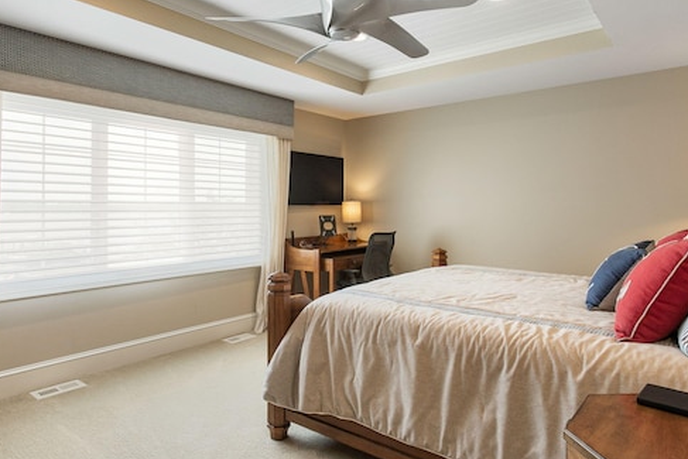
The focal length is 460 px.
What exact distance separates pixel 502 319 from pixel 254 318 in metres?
3.05

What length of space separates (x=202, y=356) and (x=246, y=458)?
65.3 inches

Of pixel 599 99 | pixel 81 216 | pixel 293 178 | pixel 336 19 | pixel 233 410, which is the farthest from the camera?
pixel 293 178

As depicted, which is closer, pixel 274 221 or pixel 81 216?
pixel 81 216

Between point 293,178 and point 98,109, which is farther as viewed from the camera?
point 293,178

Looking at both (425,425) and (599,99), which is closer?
(425,425)

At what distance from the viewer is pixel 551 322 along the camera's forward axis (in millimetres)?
1919

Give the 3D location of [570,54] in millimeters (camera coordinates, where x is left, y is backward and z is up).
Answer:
(-1631, -3343, 1270)

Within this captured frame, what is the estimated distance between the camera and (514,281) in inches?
115

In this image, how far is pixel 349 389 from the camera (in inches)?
84.0

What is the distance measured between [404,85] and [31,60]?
2.88 meters

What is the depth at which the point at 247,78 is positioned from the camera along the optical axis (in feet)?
12.6

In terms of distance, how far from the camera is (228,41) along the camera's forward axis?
3.17m

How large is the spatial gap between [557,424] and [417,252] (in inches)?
142

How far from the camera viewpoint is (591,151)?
4.09 metres

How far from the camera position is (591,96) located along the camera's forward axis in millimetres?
4058

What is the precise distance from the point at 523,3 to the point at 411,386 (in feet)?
8.08

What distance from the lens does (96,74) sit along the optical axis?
3153mm

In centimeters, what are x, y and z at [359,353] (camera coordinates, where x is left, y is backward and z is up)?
(-7, -212, -56)

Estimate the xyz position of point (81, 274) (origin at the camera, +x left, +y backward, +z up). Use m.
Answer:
(1.92, -3.32, -0.33)

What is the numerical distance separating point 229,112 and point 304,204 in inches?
54.7

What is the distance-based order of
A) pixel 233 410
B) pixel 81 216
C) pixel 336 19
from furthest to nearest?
pixel 81 216 → pixel 233 410 → pixel 336 19

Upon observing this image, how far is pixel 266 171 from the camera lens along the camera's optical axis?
4580mm
